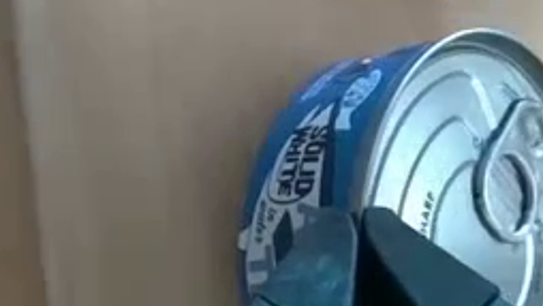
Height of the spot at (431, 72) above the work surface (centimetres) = 4.6
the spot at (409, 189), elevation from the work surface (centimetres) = 4.5
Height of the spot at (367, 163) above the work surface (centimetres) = 4.8
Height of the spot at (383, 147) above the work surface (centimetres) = 4.7
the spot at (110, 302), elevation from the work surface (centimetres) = 0.0
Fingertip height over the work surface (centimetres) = 5.0
